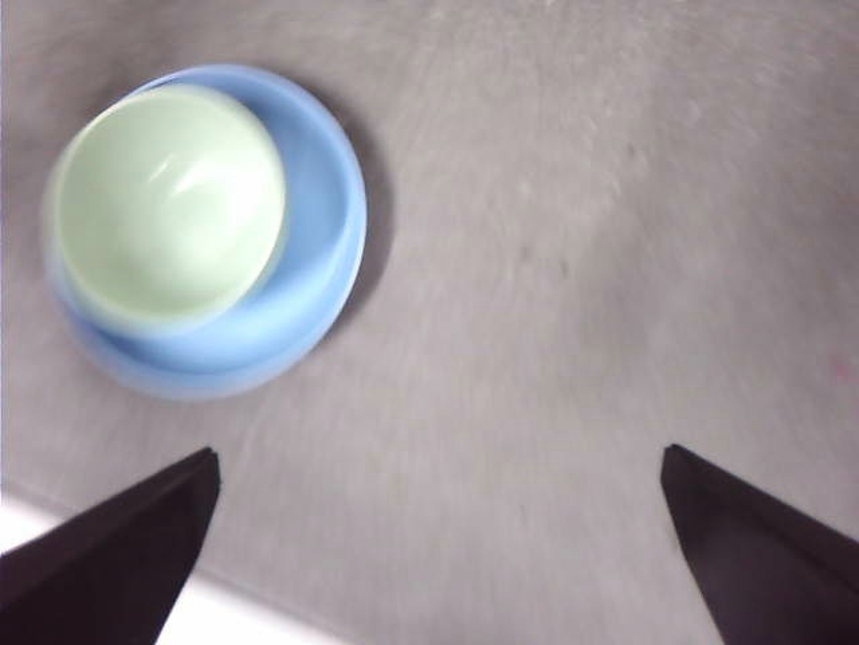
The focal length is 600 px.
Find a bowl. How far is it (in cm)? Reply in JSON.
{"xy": [165, 195], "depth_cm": 36.8}
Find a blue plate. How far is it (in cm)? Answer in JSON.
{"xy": [255, 341], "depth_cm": 36.0}
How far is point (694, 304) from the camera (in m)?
0.34
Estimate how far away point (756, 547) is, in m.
0.09
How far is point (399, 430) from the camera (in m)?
0.35
